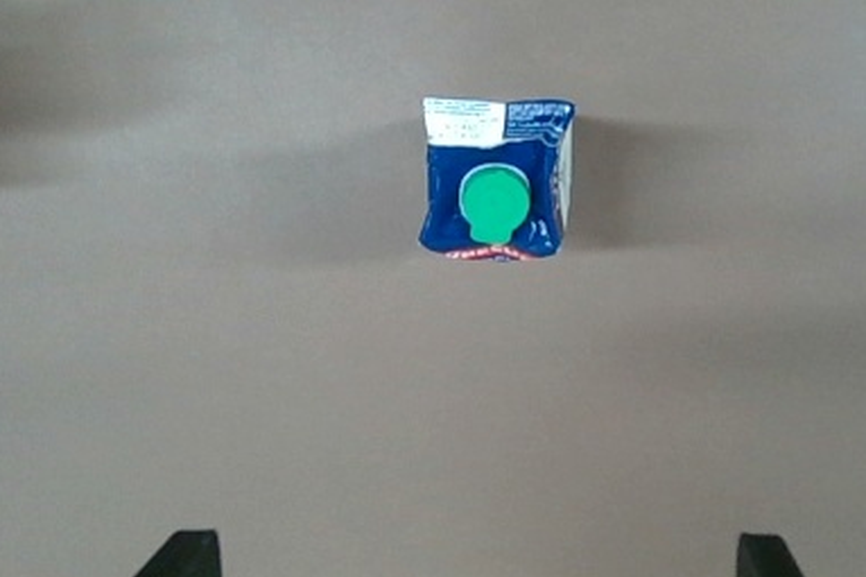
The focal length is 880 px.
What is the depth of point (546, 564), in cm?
62.7
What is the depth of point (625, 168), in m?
0.59
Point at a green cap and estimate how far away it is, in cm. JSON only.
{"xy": [494, 188], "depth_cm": 40.2}
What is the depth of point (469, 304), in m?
0.60
